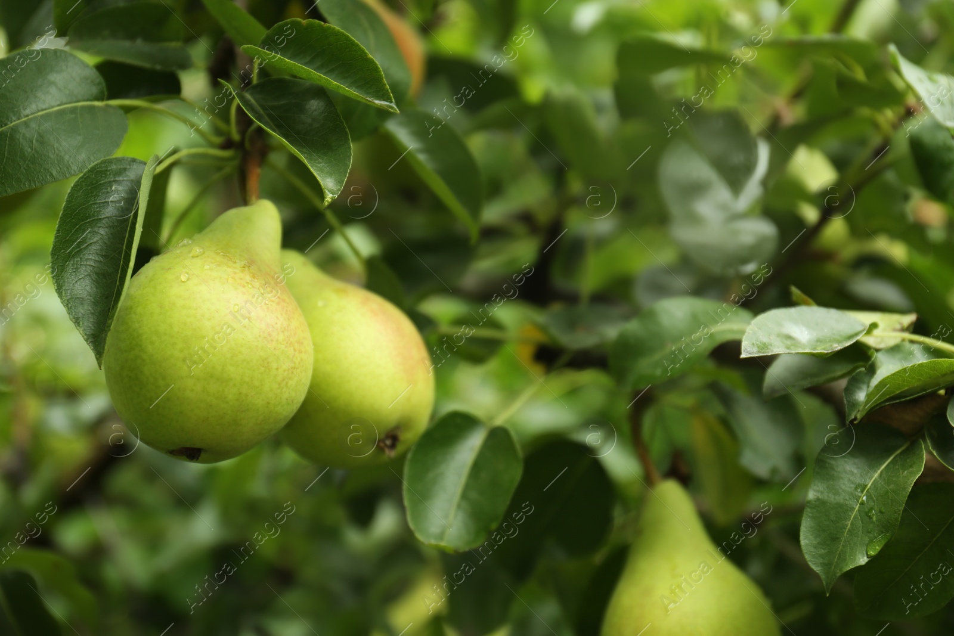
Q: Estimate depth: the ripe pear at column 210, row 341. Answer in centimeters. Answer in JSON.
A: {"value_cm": 33.5}
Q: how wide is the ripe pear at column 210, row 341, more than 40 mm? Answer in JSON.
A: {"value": true}
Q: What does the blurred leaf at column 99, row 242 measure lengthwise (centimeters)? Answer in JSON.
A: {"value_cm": 7.0}
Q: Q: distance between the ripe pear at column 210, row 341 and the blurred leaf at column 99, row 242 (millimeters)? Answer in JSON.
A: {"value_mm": 56}
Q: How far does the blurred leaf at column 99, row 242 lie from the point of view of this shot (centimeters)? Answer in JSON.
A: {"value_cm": 35.1}
